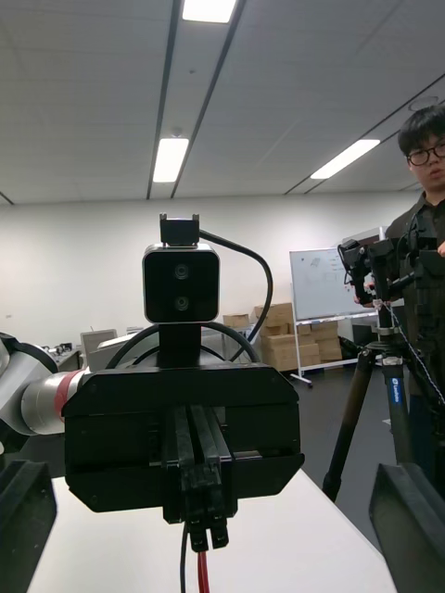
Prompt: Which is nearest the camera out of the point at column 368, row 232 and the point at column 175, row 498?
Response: The point at column 175, row 498

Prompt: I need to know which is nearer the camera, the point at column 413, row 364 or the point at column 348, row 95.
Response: The point at column 413, row 364

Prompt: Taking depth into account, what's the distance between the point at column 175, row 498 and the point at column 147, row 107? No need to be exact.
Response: About 13ft

